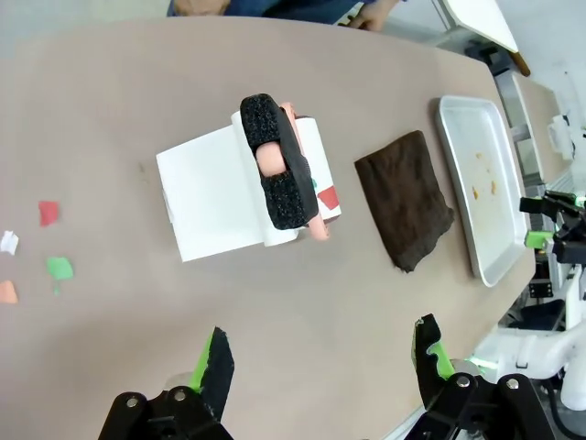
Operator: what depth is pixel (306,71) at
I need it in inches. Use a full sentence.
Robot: Pixel (306,71) is at a depth of 15.5 in.
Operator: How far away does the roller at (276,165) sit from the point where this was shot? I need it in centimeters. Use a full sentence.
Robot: The roller at (276,165) sits 18.4 cm from the camera.
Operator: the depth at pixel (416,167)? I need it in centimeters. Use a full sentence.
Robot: Looking through the camera, pixel (416,167) is about 47.6 cm away.
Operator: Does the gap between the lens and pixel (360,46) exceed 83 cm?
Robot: no
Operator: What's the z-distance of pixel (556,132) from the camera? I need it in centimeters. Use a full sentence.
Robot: The estimated depth of pixel (556,132) from the camera is 182.3 cm.
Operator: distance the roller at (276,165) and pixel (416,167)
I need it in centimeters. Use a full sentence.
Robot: Measured in 3D, the distance from the roller at (276,165) to pixel (416,167) is 35.6 cm.
